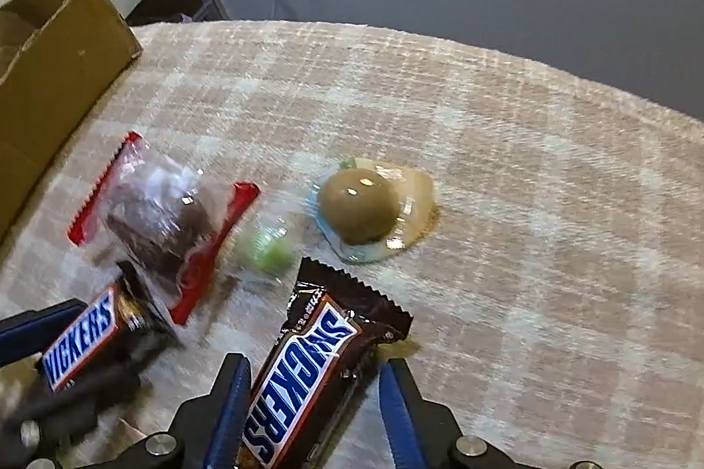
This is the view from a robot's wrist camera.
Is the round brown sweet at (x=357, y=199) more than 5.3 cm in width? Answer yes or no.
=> No.
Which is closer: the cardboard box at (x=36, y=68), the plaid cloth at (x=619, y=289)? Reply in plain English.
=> Weighing the cardboard box at (x=36, y=68) against the plaid cloth at (x=619, y=289) for camera distance, the nearer is the plaid cloth.
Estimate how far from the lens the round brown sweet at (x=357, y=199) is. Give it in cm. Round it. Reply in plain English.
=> From where the picture was taken, the round brown sweet at (x=357, y=199) is about 14 cm away.
